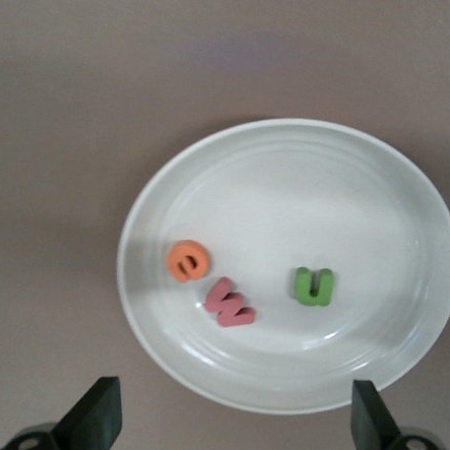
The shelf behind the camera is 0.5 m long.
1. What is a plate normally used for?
Serving food
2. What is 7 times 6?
42
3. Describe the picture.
A white plate on a plain greyish-brown surface holds small orange, red and green letter-shaped pieces, with two dark gripper fingers at the bottom edge.
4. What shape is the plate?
Round, slightly oval
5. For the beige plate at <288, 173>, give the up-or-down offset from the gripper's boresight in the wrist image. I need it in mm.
up 93 mm
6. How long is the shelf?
0.5 m
